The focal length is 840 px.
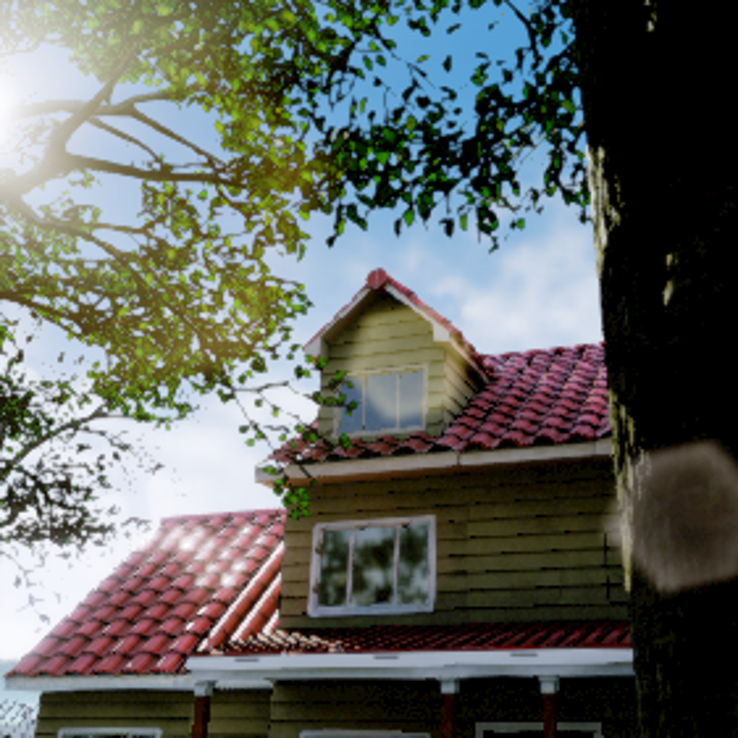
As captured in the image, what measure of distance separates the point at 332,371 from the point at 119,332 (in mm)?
4920

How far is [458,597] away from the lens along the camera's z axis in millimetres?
11717

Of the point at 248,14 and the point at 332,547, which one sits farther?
the point at 332,547

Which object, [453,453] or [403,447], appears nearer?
[453,453]

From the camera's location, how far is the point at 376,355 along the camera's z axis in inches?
540

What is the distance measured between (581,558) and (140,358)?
9686mm

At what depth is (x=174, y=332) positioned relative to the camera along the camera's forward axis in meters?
17.1

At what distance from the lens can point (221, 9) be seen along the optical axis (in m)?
10.6

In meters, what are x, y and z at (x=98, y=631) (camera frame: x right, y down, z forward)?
(-4.57, 4.66, 15.61)

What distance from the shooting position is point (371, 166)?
7342mm

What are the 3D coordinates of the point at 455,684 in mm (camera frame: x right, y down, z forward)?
(1037, 3670, 9507)

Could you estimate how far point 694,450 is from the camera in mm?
2583

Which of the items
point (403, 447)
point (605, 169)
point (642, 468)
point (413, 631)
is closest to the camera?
point (642, 468)

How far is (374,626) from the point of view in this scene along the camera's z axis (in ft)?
39.7

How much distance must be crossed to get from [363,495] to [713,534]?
1052 cm

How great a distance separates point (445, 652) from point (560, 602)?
7.63 feet

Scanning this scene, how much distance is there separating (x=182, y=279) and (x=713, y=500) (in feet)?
35.8

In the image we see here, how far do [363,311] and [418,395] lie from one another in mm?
1832

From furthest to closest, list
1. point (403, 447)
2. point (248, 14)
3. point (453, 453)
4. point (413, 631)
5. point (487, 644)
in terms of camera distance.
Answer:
1. point (403, 447)
2. point (453, 453)
3. point (413, 631)
4. point (248, 14)
5. point (487, 644)

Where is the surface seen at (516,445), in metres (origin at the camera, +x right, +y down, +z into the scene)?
(2.13, 1.09, 11.70)

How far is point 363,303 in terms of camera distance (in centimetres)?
1400

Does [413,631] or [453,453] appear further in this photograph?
[453,453]

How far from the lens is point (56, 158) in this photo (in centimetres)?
1213
